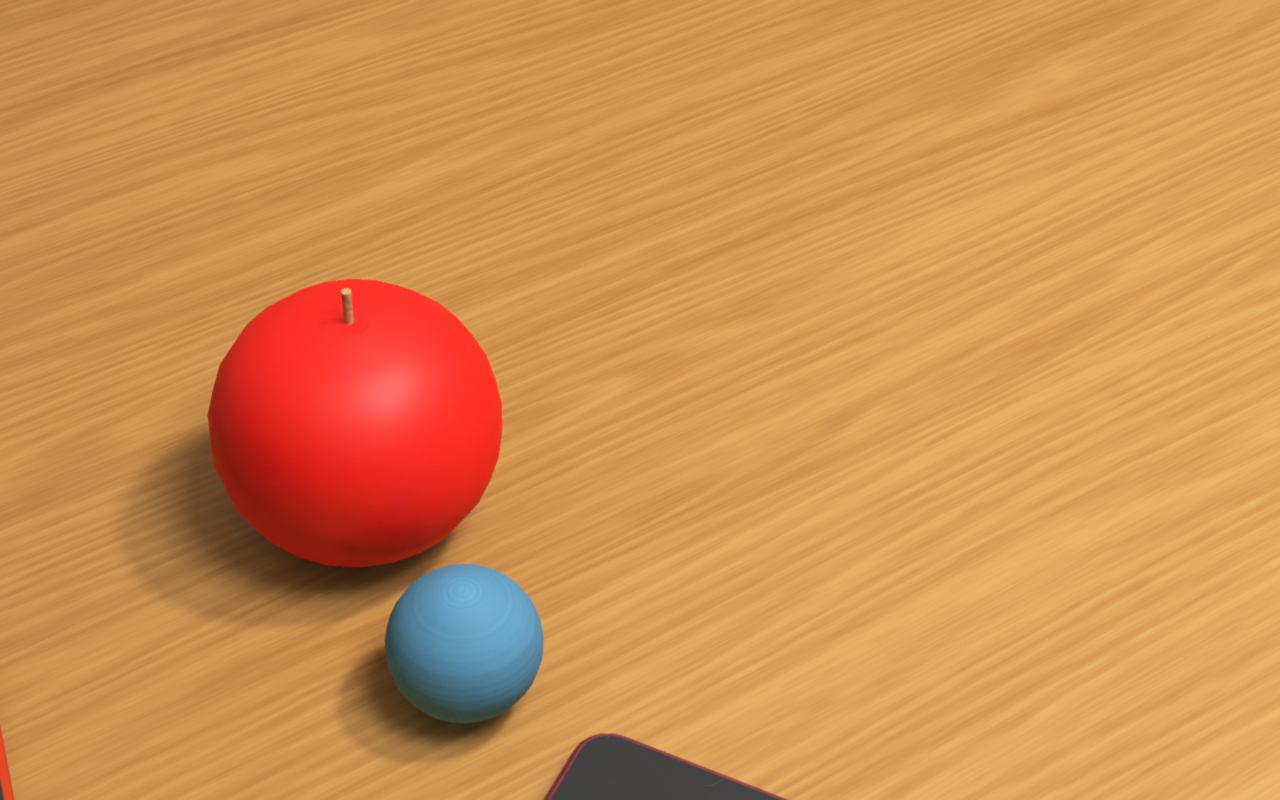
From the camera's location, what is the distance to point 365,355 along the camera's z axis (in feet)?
1.824

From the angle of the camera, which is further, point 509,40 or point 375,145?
point 509,40

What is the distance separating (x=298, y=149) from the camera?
2.403ft

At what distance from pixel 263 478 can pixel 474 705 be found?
8.0 cm

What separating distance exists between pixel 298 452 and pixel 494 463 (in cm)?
5.7

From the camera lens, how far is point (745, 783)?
541 millimetres

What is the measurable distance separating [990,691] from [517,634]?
5.00 inches

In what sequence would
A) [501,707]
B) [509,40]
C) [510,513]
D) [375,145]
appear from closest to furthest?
[501,707] → [510,513] → [375,145] → [509,40]

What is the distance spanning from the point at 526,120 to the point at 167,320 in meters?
0.150

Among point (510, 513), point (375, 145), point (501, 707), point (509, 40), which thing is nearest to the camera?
point (501, 707)

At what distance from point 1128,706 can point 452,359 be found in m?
0.197

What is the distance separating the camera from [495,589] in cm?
54.3

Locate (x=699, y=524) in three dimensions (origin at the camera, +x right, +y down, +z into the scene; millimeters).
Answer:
(17, 35, 614)

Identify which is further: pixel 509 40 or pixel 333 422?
pixel 509 40

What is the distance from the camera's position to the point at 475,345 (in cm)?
58.2

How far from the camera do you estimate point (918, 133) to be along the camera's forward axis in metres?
0.750

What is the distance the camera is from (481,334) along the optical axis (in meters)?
0.668

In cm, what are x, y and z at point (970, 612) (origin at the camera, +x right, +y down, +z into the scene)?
(8.9, 5.7, 59.3)

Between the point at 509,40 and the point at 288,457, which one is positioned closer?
the point at 288,457

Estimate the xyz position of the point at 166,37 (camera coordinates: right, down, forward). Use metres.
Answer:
(-0.167, -0.128, 0.777)

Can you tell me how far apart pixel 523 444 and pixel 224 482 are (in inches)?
3.81

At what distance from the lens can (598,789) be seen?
0.537m

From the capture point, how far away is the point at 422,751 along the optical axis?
55.4 centimetres
